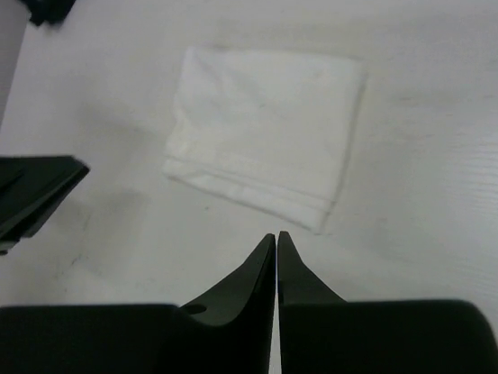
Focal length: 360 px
Judging by the image, how wide do you think the white cloth located at (258,140) is, in inches? Round it.
Answer: 5
Give me the range from the camera to the white cloth located at (258,140). In inches, please. Round it.
Answer: 12
